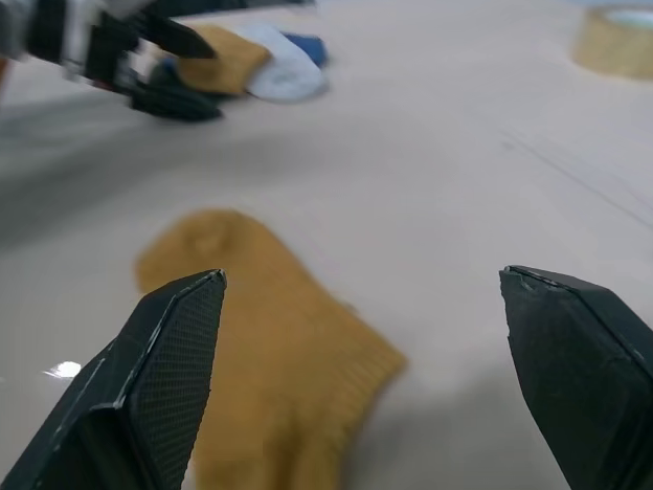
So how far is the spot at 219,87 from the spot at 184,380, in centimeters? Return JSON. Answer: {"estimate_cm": 34.4}
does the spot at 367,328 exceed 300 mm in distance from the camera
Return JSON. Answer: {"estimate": false}
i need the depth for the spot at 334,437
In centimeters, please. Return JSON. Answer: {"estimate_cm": 14.2}
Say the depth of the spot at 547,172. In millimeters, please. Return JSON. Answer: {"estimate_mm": 282}
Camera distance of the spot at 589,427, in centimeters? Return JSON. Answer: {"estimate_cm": 6.6}
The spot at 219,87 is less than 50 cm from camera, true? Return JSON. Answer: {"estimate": true}
